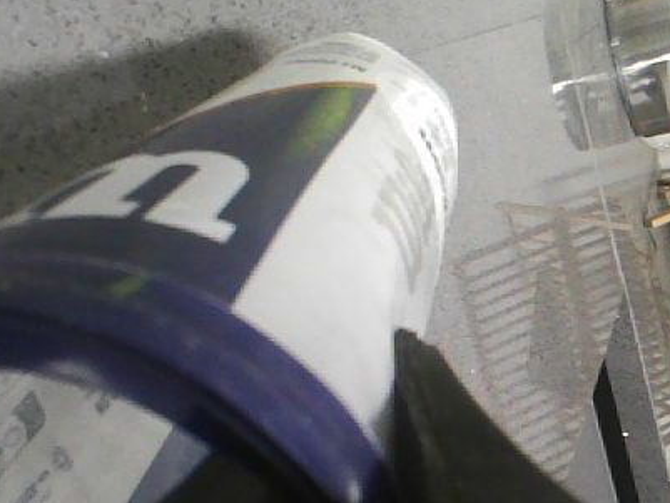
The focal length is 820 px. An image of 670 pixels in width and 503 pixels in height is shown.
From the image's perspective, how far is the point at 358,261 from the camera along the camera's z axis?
4.73 inches

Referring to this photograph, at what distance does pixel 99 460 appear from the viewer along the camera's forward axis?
154 millimetres

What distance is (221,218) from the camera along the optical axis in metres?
0.107

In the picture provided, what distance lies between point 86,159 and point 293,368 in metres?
0.142

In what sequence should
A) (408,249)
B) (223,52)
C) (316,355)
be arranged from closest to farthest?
1. (316,355)
2. (408,249)
3. (223,52)

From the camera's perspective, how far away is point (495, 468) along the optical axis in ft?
0.270

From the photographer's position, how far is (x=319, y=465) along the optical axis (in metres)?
0.084

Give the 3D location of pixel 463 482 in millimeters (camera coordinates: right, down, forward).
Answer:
(12, 22, 79)

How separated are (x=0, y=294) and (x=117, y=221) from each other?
22 millimetres

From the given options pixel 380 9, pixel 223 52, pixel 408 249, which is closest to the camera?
pixel 408 249

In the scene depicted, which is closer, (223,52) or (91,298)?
(91,298)

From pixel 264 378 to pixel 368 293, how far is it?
0.036m

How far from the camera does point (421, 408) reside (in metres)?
0.097

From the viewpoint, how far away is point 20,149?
19.4cm

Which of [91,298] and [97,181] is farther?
[97,181]

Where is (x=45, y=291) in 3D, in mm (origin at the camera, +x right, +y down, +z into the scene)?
(-29, 4, 83)

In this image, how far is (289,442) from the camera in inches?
3.26

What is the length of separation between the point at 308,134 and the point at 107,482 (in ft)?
0.239

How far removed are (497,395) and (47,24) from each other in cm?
33.0

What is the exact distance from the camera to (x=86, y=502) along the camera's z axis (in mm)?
151

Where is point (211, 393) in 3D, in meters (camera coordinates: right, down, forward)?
(-0.012, 0.014, 0.081)

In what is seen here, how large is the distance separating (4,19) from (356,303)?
131mm
